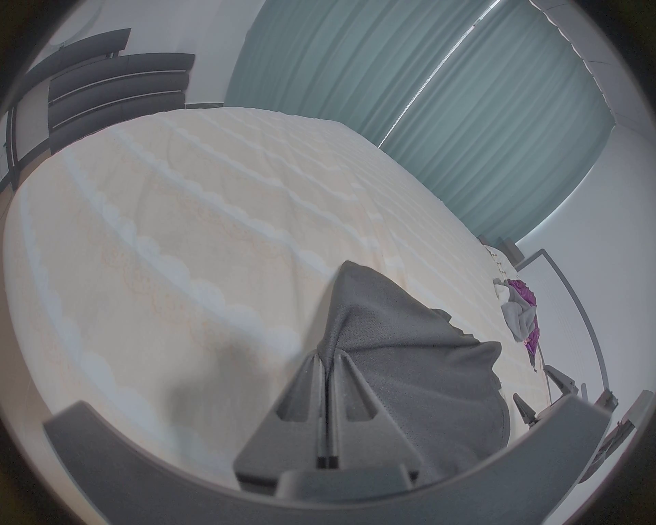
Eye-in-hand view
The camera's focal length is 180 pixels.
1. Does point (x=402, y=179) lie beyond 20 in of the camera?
Yes
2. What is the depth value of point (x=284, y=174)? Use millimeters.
Roughly 217 mm
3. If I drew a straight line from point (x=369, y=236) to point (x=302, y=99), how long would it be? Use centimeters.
Roughly 165.9 cm
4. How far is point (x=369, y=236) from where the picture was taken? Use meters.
Roughly 0.226 m
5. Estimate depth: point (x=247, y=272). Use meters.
Roughly 0.117 m
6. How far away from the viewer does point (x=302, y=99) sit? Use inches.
Roughly 45.8 in
